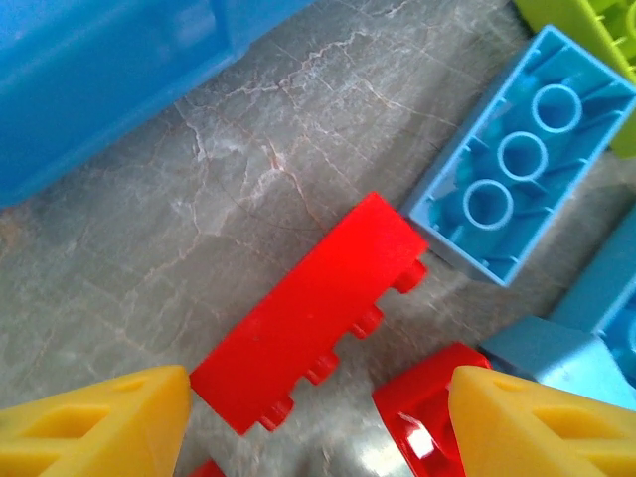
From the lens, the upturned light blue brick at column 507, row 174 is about 4.0 in away.
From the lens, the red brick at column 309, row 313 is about 3.6 in away.
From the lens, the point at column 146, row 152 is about 4.8 in away.
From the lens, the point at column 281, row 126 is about 4.9 in away.
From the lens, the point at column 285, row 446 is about 4.8 in away.
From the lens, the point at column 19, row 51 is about 2.7 in away.
